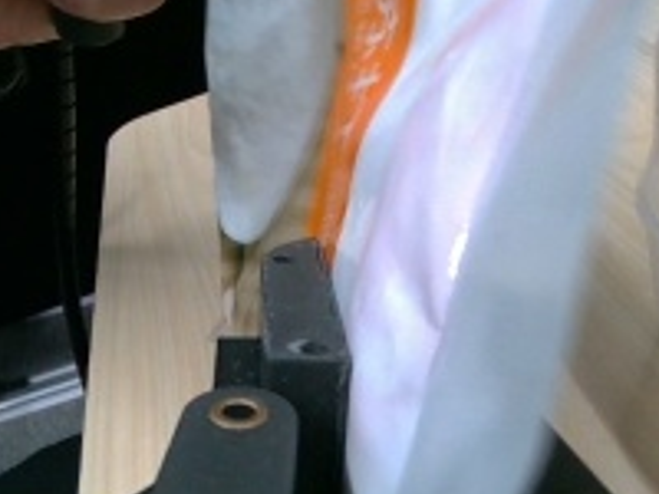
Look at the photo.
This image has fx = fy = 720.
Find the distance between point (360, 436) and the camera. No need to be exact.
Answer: 7 centimetres
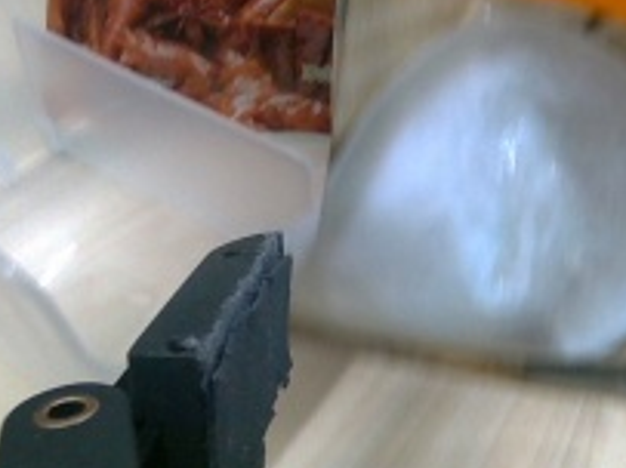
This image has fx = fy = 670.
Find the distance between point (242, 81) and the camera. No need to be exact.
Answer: 28 centimetres
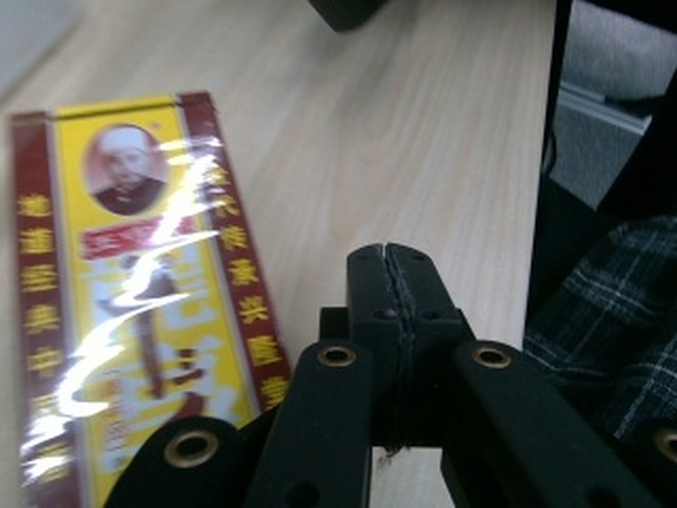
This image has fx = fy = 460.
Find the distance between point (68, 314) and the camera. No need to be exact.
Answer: 11 centimetres
